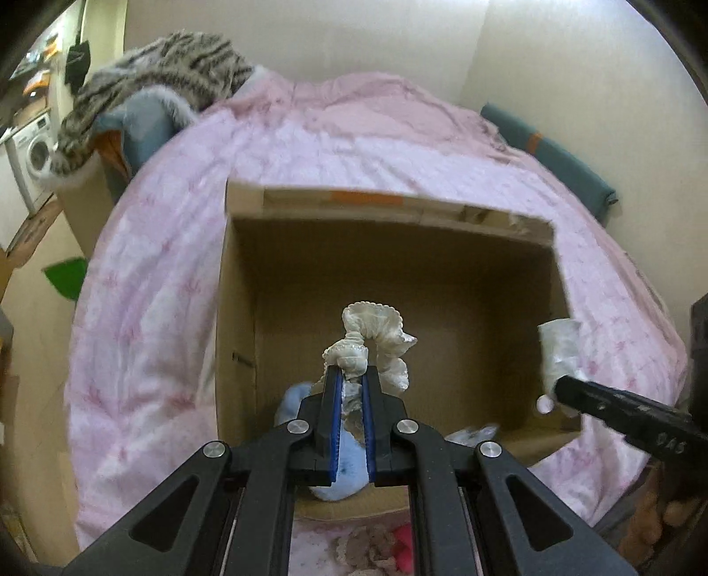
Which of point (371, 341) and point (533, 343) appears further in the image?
point (533, 343)

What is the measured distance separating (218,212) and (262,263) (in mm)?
217

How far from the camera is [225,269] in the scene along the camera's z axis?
0.15 m

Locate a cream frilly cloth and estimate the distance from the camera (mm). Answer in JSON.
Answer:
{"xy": [376, 332], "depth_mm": 123}

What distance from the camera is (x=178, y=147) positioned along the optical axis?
359 millimetres

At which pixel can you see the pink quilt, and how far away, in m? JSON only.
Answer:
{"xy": [155, 266], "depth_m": 0.273}

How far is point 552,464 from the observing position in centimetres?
20.8

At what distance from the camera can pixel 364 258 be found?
0.23 meters

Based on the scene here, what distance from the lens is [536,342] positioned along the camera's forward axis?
23.3 cm

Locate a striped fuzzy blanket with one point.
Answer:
(168, 75)

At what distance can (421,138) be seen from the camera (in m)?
0.89

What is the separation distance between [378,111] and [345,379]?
4.134ft

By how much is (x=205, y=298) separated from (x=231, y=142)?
17.06 inches

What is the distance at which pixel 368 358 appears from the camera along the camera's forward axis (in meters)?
0.12

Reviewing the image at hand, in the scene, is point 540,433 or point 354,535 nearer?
point 354,535

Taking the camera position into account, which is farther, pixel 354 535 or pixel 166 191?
pixel 166 191

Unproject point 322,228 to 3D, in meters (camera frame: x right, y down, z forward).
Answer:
(-0.019, -0.048, 0.177)

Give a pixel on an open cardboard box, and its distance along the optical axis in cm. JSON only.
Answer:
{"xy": [239, 283], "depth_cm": 18.3}

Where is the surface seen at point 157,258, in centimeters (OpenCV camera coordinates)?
(-24.1, -5.3, 27.5)

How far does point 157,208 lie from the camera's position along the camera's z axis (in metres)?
0.29

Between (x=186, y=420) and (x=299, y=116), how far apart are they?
0.94 metres
